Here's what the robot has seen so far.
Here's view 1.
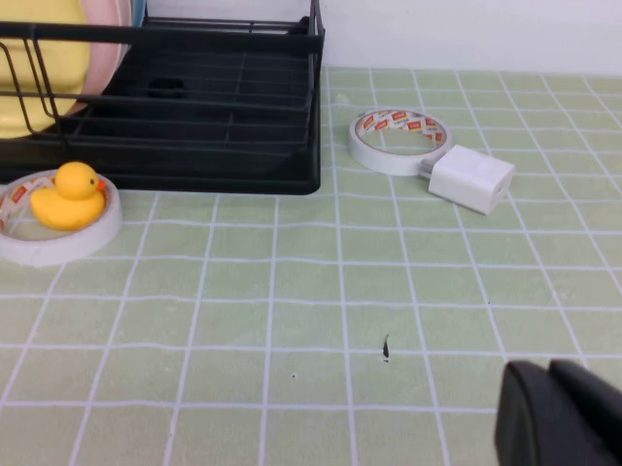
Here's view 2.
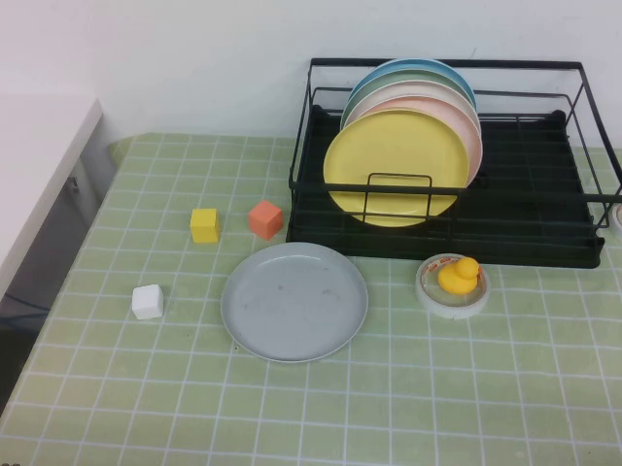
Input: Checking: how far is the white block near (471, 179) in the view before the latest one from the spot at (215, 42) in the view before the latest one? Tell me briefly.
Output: roughly 0.227 m
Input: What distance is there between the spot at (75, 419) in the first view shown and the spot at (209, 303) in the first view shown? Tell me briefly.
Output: approx 0.109 m
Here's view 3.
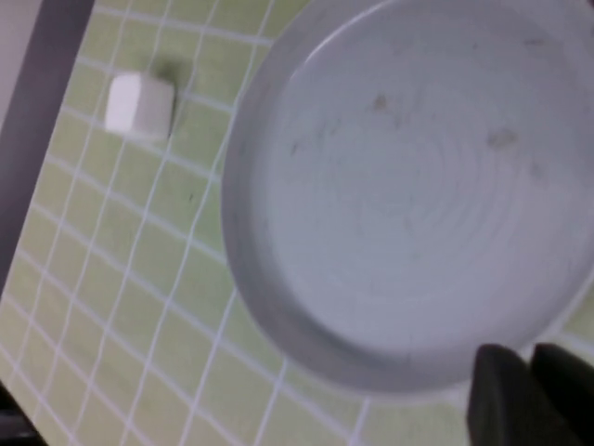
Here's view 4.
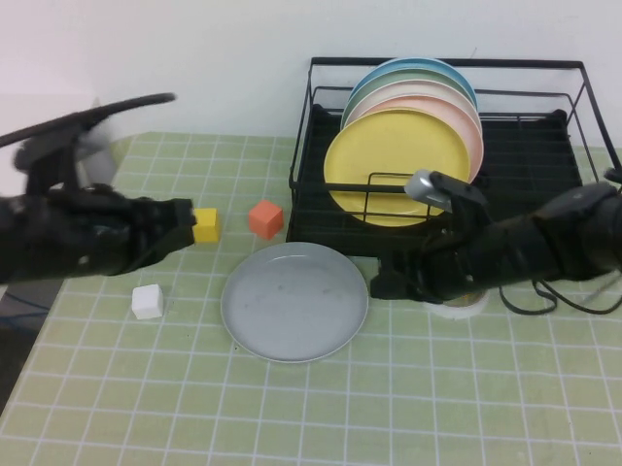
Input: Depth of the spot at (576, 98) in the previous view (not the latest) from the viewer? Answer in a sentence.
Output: Its depth is about 0.217 m.
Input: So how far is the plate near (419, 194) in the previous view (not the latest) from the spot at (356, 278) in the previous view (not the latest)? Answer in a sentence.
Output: That's roughly 0.048 m.
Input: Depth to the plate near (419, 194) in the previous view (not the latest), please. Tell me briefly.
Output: Depth: 0.250 m.
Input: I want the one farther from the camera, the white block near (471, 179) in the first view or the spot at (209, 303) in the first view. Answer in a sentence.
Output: The white block near (471, 179) in the first view is deeper.
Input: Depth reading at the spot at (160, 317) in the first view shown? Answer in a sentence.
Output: It's 0.385 m away.
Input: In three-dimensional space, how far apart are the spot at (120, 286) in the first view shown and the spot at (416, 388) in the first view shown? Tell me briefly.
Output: Around 0.208 m.
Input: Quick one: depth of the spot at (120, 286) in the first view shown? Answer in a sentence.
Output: That's 0.404 m.
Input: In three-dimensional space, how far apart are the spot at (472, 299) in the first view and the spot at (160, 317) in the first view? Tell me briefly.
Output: approx 0.214 m
